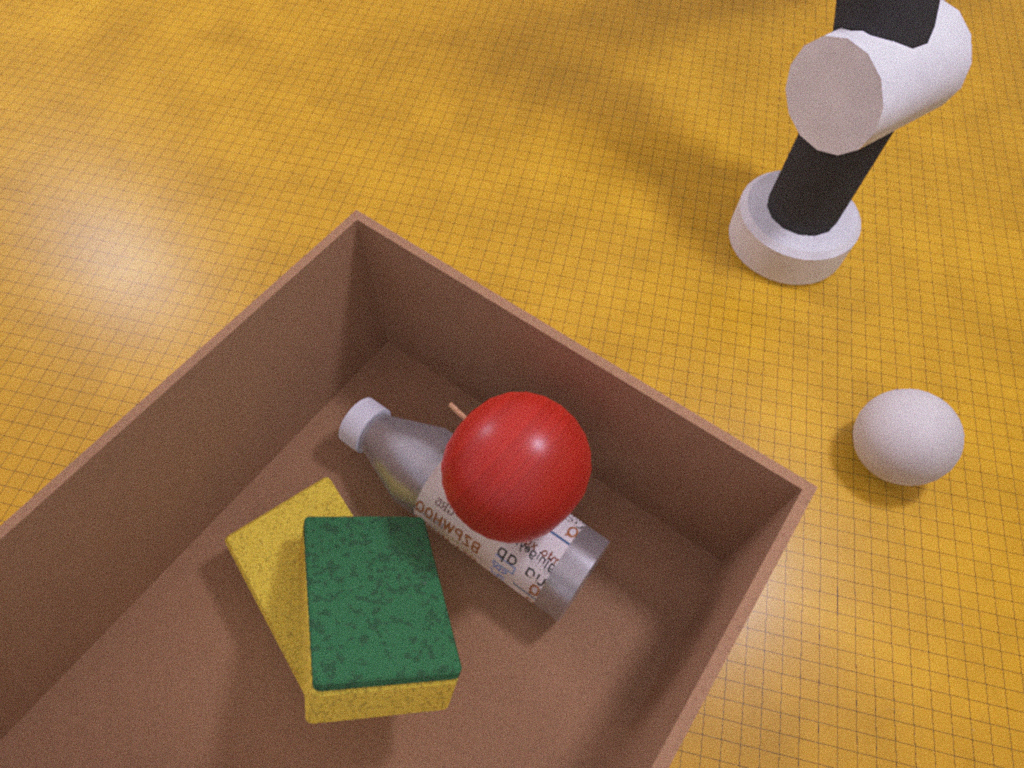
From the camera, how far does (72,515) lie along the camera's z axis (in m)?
0.301

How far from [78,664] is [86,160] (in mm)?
383

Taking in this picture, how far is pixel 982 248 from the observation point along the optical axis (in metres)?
0.515

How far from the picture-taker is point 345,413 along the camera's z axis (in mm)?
434

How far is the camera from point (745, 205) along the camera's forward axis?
486 mm

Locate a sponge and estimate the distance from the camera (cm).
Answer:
(373,620), 30.2 cm

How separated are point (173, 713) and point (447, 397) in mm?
224

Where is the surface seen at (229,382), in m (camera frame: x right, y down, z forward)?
(-0.140, -0.001, 0.343)

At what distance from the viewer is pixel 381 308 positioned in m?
0.426

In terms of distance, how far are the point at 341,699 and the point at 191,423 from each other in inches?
5.88

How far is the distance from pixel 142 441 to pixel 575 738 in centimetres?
25.4

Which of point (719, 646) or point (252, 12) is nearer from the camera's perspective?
point (719, 646)

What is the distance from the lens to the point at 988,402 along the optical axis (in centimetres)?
45.1

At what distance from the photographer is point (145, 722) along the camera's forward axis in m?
0.348

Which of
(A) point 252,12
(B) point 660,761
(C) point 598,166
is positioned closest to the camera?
(B) point 660,761

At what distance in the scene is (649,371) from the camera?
1.501 feet

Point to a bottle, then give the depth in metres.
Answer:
[422,494], 0.365 metres

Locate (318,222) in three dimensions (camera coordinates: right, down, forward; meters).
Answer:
(-0.144, -0.120, 0.514)

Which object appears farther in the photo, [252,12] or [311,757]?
[252,12]
